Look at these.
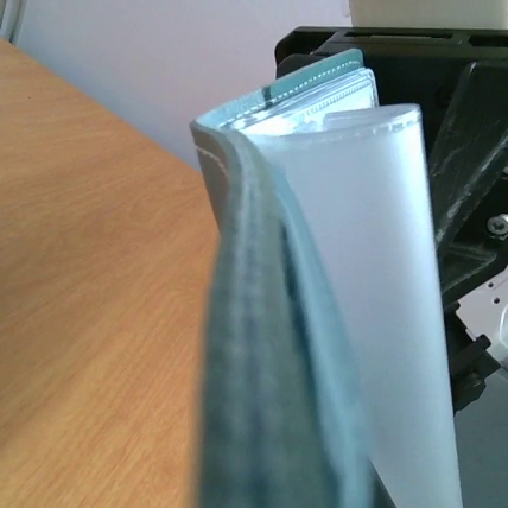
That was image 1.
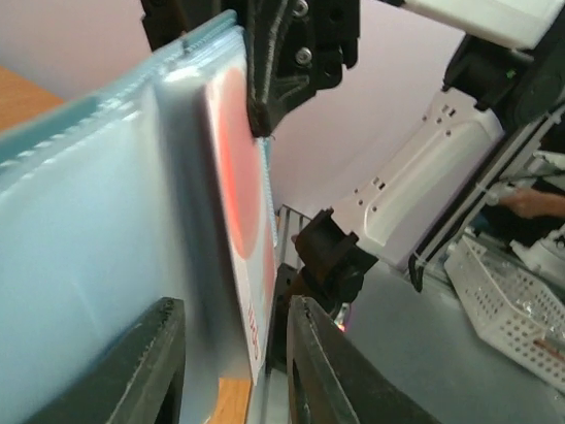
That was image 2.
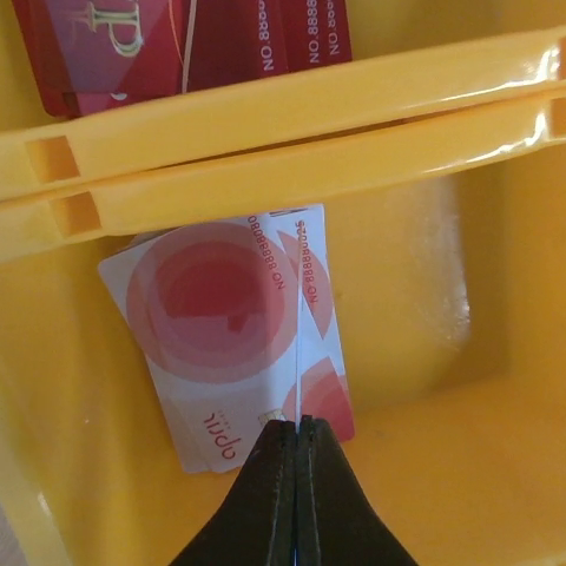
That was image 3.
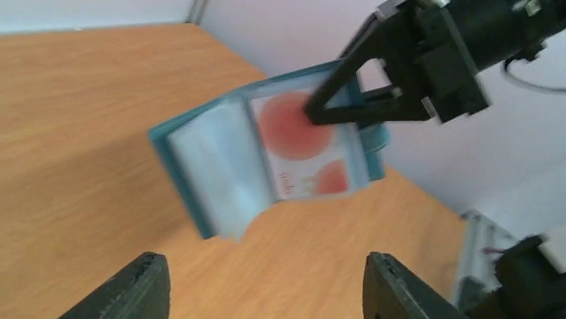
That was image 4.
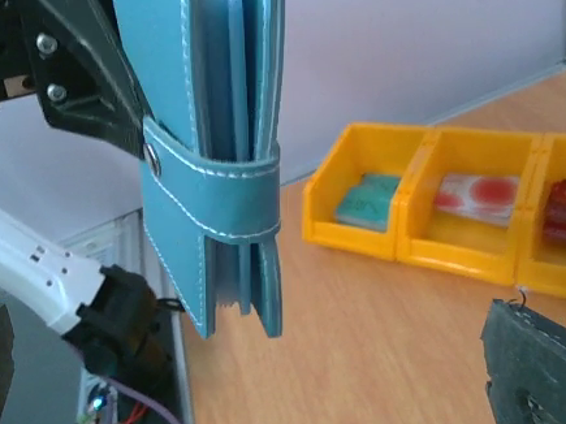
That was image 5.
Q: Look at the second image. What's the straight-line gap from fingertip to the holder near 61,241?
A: The distance from the fingertips to the holder near 61,241 is 1.9in.
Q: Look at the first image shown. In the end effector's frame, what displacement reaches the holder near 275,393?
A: Seen from the gripper's frame, the fingertips reach the holder near 275,393 by moving 0.2in to the left, 1.0in up and 0.5in back.
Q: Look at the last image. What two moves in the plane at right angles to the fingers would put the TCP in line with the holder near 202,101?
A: To line the gripper up with the holder near 202,101, it should move 0.4in to the left and 1.2in up.
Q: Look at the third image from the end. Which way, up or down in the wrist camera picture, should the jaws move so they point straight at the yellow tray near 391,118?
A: For the fingers to point right at the yellow tray near 391,118, the wrist-cam view says move up.
